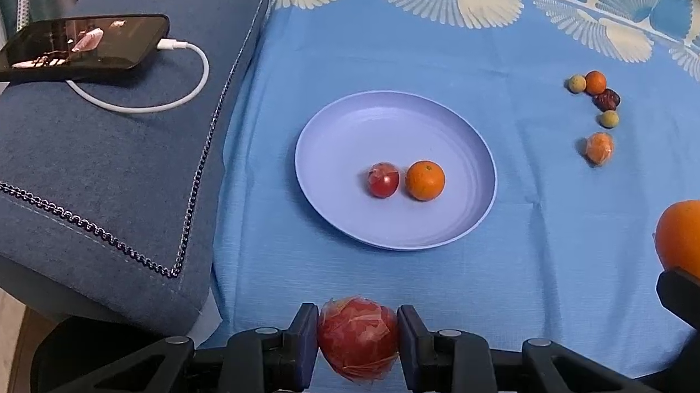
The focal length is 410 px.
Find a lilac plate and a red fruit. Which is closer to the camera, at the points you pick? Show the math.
Lilac plate: at (358, 130), depth ≈ 43.7 cm
Red fruit: at (382, 181), depth ≈ 38.5 cm
Depths: 38.5 < 43.7
Closer to the camera: red fruit
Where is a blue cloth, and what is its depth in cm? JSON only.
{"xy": [560, 263], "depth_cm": 37.3}
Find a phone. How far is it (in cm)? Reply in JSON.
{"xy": [91, 46], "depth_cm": 25.0}
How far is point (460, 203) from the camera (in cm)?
40.0
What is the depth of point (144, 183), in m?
0.26
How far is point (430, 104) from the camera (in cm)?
44.7
